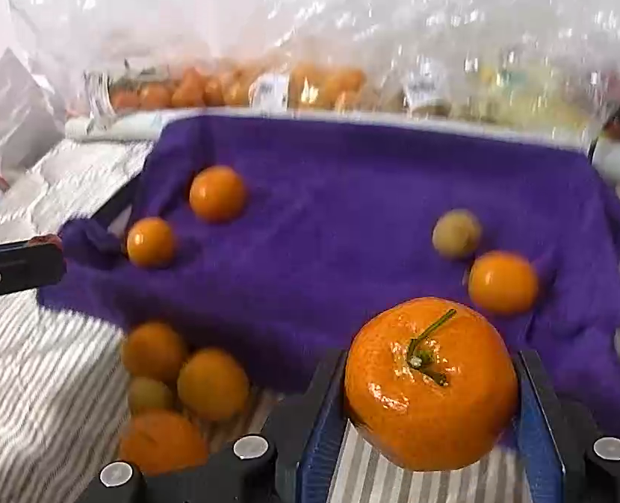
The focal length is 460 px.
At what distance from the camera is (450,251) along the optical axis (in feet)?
0.842

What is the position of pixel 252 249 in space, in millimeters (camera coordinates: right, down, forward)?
(-39, -1, 303)

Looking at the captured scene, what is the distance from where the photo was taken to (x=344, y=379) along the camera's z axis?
0.110 m

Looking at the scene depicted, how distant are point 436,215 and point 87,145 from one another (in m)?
0.438

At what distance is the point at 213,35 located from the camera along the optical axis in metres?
0.539

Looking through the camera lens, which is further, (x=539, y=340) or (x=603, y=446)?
(x=539, y=340)

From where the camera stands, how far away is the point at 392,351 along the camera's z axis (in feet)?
0.336

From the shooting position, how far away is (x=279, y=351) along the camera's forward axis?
0.206m

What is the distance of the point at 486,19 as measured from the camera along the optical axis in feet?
1.174

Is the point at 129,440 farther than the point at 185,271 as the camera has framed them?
No

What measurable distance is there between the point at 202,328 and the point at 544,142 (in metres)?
0.262

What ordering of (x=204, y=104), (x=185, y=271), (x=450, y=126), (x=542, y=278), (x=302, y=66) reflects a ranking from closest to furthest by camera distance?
(x=542, y=278), (x=185, y=271), (x=450, y=126), (x=302, y=66), (x=204, y=104)

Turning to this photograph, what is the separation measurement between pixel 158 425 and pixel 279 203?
0.193 metres

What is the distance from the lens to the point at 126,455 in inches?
6.94

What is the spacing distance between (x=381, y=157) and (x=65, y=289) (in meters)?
0.252

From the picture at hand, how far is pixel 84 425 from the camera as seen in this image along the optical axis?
224mm

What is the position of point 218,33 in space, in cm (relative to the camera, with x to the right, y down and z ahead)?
(-12.9, -26.8, 53.1)

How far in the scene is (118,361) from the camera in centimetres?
25.7

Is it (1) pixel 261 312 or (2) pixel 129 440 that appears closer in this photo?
(2) pixel 129 440

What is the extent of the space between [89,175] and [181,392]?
0.335 m

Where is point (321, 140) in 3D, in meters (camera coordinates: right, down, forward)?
(0.007, -0.089, 0.367)

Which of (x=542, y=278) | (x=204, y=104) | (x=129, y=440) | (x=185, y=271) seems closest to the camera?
(x=129, y=440)

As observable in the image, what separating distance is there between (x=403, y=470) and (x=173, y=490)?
0.132 meters
